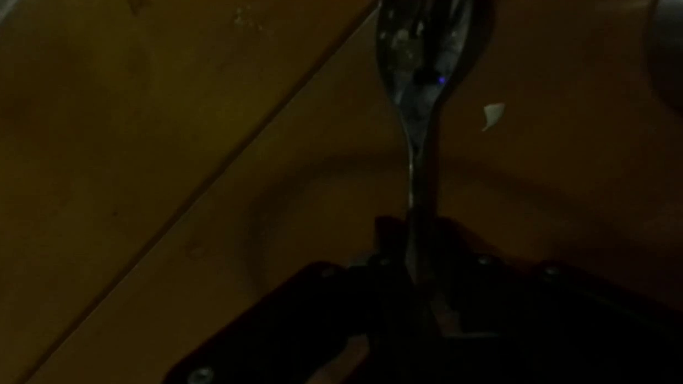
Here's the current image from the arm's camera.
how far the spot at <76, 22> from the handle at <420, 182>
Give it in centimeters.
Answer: 13 cm
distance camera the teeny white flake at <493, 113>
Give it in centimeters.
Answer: 16 cm
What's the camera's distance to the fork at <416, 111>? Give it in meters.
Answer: 0.15 m
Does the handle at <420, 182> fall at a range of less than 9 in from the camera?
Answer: yes
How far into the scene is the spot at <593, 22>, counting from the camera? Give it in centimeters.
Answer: 16 cm
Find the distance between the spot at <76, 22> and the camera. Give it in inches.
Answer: 5 in
